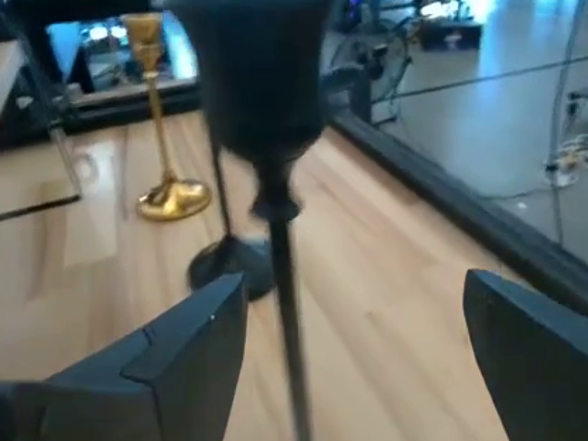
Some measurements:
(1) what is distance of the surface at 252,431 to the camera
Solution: 23.3 cm.
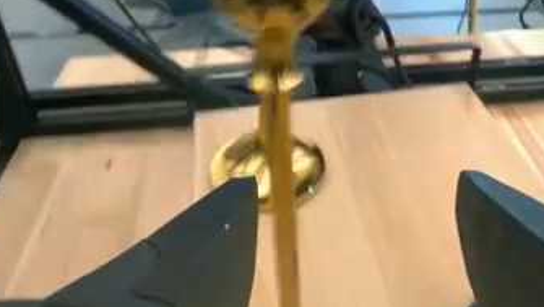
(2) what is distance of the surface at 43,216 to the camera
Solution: 51.0 cm.
